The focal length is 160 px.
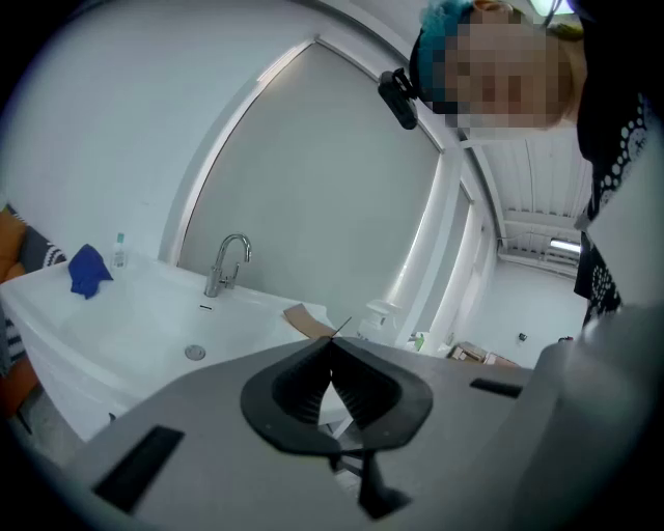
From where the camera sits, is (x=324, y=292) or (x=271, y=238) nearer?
(x=271, y=238)

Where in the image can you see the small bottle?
[120,248]

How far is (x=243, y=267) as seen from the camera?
74.8 cm

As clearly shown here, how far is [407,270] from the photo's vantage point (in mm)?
1336

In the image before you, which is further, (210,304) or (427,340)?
(427,340)

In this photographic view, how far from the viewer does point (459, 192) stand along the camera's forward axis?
1600 mm

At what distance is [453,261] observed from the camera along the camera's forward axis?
1782mm

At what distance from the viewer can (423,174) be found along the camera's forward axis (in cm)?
123.2

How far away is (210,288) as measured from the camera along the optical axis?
0.483 meters

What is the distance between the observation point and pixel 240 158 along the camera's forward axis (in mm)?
634

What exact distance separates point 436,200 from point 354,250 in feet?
3.360

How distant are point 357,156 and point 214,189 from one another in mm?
863

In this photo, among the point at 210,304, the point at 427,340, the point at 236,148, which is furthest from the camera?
the point at 427,340

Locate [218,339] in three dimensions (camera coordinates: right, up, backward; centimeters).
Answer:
(-33.0, -23.6, -37.9)

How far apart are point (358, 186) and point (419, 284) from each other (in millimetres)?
943

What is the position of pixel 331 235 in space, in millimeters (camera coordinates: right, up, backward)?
(12, 150, -942)

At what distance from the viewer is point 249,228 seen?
729mm

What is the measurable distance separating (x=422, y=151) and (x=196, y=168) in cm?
173.3
